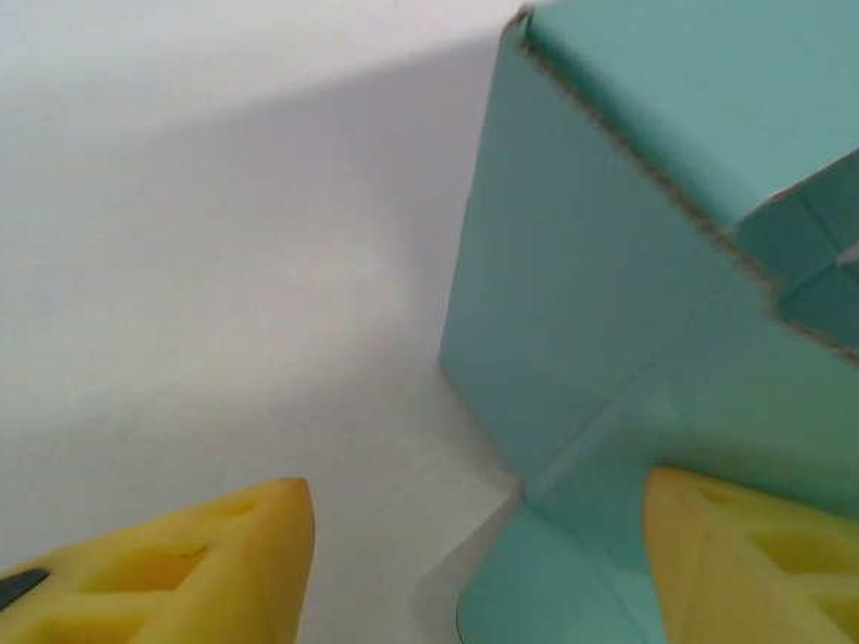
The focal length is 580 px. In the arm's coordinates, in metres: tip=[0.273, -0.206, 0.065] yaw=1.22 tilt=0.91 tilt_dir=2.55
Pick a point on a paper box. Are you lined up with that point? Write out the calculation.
Paper box: at (656, 306)
Spot straight below the gripper: (405, 518)
Offset right in the picture ~ 0.013 m
Offset up in the picture ~ 0.021 m
Picture right, in the arm's axes = (cos(yaw), sin(yaw)) = (cos(1.22), sin(1.22)) = (0.344, 0.939)
Picture up, in the arm's axes = (-sin(yaw), cos(yaw)) = (-0.939, 0.344)
Move = offset right * picture right + offset up * picture up = 0.013 * (0.344, 0.939) + 0.021 * (-0.939, 0.344) = (-0.015, 0.019) m
New position = tip + move = (0.273, -0.206) + (-0.015, 0.019) = (0.258, -0.187) m
Distance to move = sqrt((-0.015)**2 + 0.019**2) = 0.024 m
Lined up (within 0.02 m)? 0.024 >= 0.02, so no
